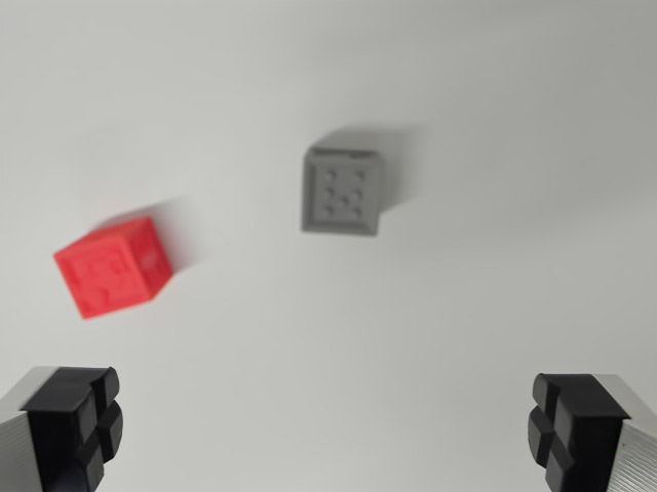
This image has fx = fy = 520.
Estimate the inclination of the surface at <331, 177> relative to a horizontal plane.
About 5 degrees.
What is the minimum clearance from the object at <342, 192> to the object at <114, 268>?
About 120 mm.
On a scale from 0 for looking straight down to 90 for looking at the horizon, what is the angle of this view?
About 17 degrees.
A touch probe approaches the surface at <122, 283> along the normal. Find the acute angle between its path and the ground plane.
About 86 degrees.
